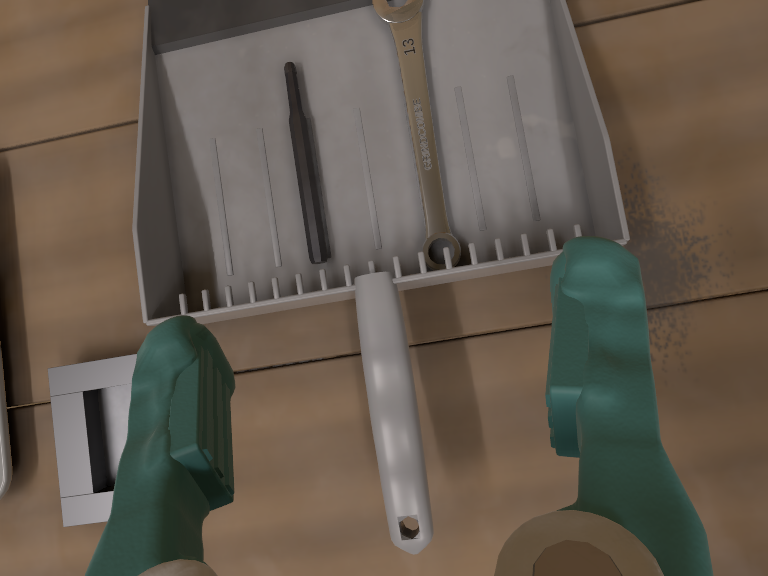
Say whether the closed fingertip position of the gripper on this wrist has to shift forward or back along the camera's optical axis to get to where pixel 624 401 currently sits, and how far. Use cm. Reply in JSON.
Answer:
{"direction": "back", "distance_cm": 4.4}

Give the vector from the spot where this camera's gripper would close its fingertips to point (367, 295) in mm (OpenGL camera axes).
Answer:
(-7, 3, -143)

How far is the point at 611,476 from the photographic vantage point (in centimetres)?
7.0

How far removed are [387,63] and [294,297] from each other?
152 mm

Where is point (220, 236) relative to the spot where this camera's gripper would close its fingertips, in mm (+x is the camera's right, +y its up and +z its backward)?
(-97, 37, -206)

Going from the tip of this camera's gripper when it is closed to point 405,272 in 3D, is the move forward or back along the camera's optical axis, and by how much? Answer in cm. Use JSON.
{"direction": "forward", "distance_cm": 19.1}

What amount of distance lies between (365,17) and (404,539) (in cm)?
28.6

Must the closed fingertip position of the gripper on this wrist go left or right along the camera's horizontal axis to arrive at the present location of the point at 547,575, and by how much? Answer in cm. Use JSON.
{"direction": "right", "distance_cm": 1.8}

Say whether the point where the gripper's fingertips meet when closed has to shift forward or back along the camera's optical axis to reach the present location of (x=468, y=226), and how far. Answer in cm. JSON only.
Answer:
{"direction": "forward", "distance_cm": 18.8}

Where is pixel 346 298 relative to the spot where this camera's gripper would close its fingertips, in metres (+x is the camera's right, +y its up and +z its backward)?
(-0.021, 0.000, -0.187)

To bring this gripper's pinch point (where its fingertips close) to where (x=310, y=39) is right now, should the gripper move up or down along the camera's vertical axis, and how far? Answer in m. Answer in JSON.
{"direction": "up", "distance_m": 0.156}

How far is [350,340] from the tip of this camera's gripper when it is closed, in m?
0.198

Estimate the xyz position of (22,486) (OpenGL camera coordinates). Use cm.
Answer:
(-22.2, -12.2, -33.8)

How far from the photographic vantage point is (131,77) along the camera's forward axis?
348 millimetres

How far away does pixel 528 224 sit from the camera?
307mm

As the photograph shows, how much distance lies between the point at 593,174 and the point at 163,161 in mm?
246

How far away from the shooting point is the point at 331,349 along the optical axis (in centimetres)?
31.9

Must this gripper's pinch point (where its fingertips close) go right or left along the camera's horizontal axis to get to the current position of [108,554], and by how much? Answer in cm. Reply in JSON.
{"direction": "left", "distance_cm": 3.9}

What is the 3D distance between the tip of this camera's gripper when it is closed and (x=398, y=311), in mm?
143

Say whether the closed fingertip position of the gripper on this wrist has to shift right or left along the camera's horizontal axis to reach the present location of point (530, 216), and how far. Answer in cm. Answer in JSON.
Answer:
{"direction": "right", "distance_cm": 8.2}
